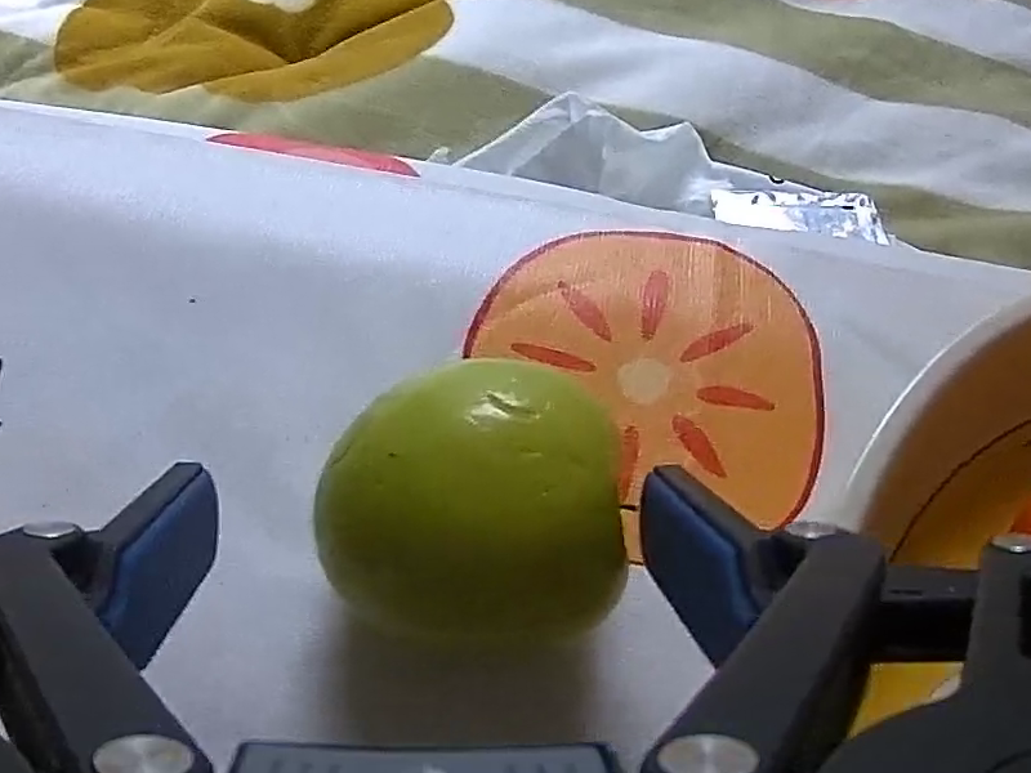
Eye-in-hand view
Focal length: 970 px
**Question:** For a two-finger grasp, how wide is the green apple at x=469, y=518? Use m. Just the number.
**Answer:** 0.051

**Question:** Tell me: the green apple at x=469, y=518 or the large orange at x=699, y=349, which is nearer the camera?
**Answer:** green apple

